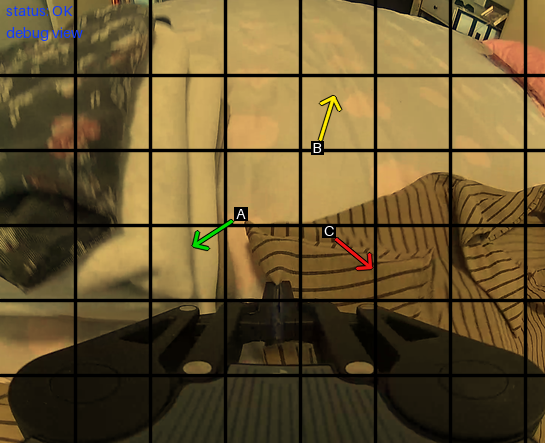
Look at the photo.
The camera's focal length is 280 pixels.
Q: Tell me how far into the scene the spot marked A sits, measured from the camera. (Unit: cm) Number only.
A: 13.7
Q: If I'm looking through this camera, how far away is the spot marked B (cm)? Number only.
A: 33.9
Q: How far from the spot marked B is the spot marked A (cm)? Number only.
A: 29.6
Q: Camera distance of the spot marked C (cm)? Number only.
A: 17.8
